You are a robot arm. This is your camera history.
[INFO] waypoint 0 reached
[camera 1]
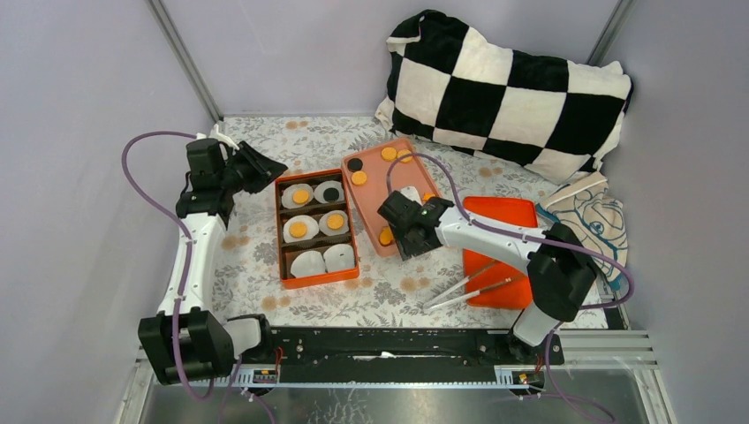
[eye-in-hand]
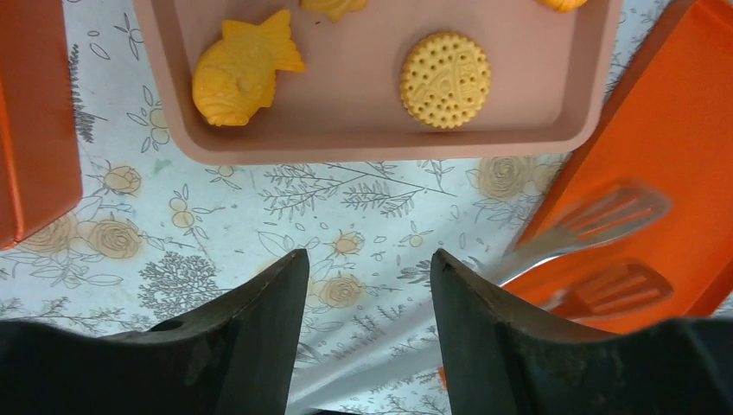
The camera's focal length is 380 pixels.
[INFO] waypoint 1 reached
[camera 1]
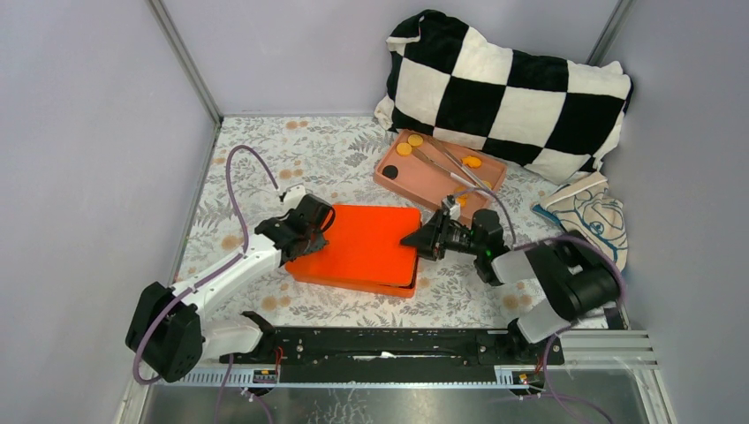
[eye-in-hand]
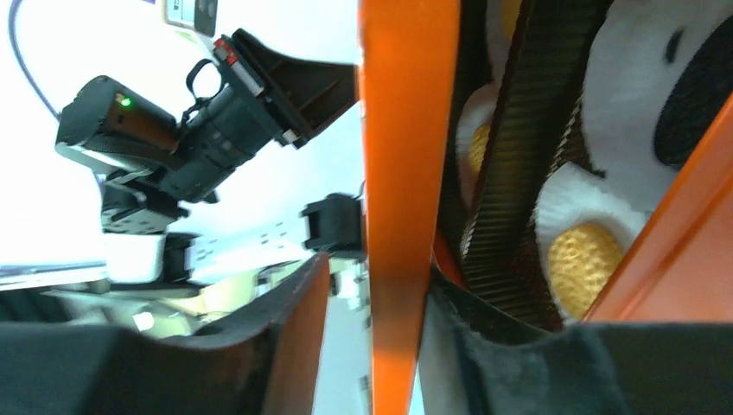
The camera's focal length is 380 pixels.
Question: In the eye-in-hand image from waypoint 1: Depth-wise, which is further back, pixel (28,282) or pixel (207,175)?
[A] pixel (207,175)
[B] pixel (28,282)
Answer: [B]

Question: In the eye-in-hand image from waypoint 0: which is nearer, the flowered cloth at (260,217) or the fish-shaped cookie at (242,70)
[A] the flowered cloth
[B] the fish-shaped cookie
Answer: [B]

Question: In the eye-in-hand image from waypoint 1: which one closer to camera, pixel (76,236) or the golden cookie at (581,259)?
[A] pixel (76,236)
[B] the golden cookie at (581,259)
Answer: [B]

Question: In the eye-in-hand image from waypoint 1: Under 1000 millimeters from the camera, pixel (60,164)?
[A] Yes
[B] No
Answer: [A]

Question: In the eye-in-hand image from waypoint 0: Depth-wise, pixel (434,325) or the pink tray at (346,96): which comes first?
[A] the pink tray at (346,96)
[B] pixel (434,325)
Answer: [A]

